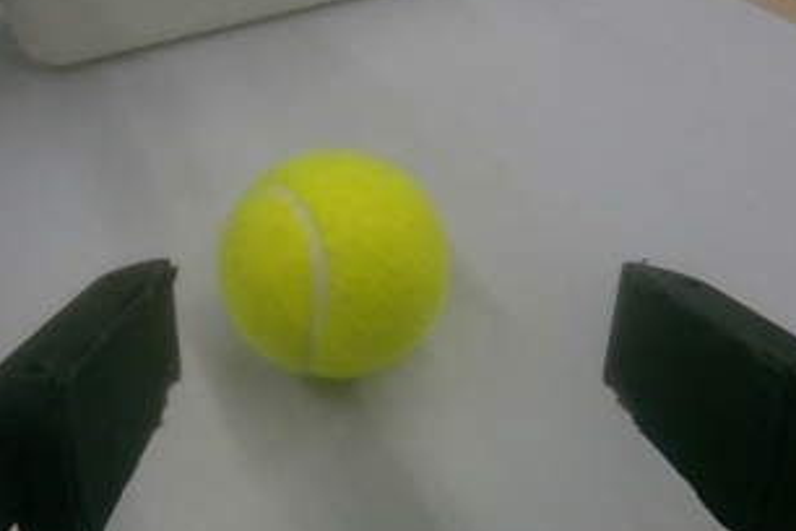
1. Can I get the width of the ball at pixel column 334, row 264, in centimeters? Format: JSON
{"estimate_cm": 6.3}
